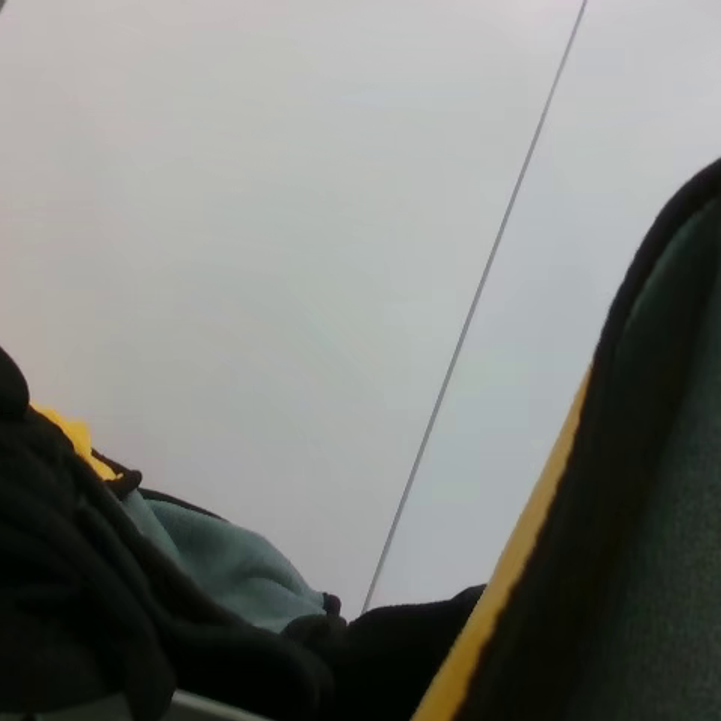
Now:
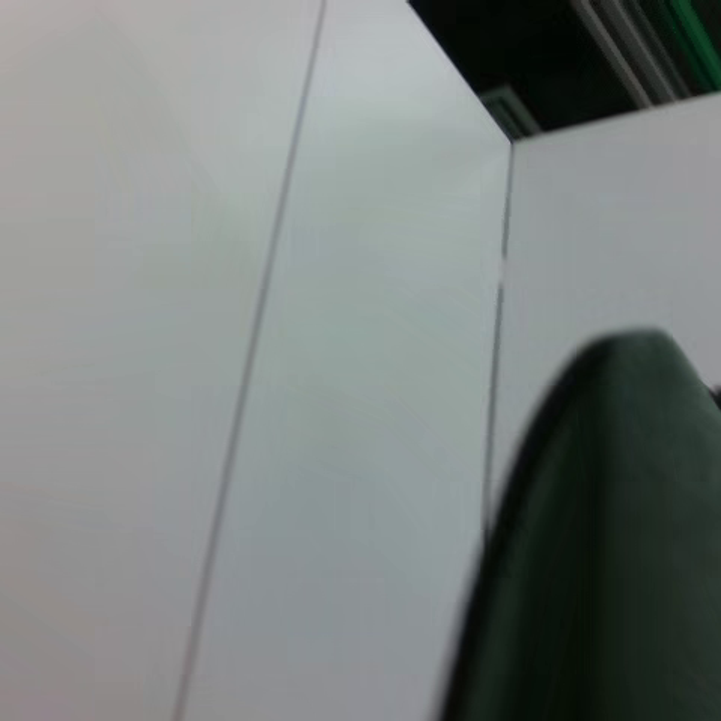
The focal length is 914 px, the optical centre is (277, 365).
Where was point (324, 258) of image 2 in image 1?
[605, 98]
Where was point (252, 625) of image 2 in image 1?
[475, 460]
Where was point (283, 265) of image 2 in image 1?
[563, 101]
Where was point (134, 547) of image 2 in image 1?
[381, 364]
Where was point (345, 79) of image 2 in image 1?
out of view
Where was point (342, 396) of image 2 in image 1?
[597, 250]
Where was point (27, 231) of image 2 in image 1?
[325, 31]
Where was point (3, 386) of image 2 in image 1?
[286, 187]
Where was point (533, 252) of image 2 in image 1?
out of view
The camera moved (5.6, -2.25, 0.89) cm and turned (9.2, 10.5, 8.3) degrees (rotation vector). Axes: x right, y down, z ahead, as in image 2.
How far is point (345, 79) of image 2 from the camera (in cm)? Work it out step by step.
Match in image 1: out of view, so can't triangulate
Depth ≈ 87.0 cm
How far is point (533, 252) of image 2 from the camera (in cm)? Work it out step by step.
Match in image 1: out of view, so can't triangulate
Depth ≈ 104.6 cm
